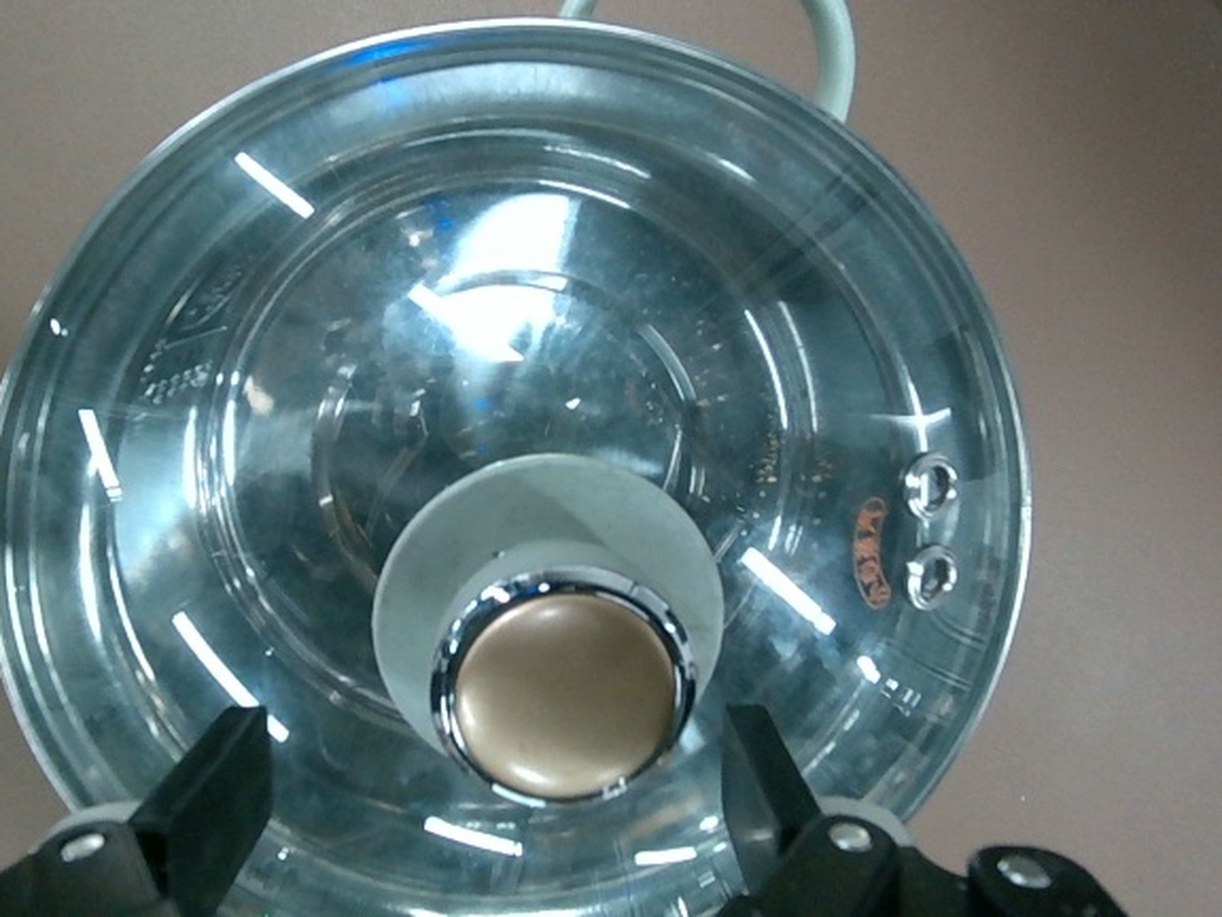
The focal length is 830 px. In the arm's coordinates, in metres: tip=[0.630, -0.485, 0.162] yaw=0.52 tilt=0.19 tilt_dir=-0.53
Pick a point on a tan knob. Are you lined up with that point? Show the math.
Tan knob: at (565, 688)
Going straight down, the gripper lands at: (482, 468)
Offset right in the image ≈ 0.011 m
Offset up in the image ≈ 0.027 m, ignoring height (the point only appears below the landing spot because of the viewpoint)
Image right, in the arm's axes = (cos(yaw), sin(yaw)) = (cos(0.52), sin(0.52)) = (0.868, 0.497)
Image up, in the arm's axes = (-sin(yaw), cos(yaw)) = (-0.497, 0.868)
Move = offset right × image right + offset up × image up = 0.011 × (0.868, 0.497) + 0.027 × (-0.497, 0.868) = (-0.004, 0.029) m
Target = tip + move = (0.630, -0.485) + (-0.004, 0.029) = (0.626, -0.456) m
Length of the move = √((-0.004)² + 0.029²) = 0.029 m
Lined up (within 0.02 m)? 0.029 ≥ 0.02, so no
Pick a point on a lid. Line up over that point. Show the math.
Lid: at (442, 253)
Going straight down, the gripper lands at: (482, 468)
Offset right in the image ≈ -0.009 m
Offset up in the image ≈ 0.089 m
Image right, in the arm's axes = (cos(yaw), sin(yaw)) = (cos(0.52), sin(0.52)) = (0.868, 0.497)
Image up, in the arm's axes = (-sin(yaw), cos(yaw)) = (-0.497, 0.868)
Move = offset right × image right + offset up × image up = -0.009 × (0.868, 0.497) + 0.089 × (-0.497, 0.868) = (-0.052, 0.073) m
Target = tip + move = (0.630, -0.485) + (-0.052, 0.073) = (0.578, -0.412) m
Length of the move = √((-0.052)² + 0.073²) = 0.090 m
Lined up to begin with (within 0.02 m)? 0.090 ≥ 0.02, so no
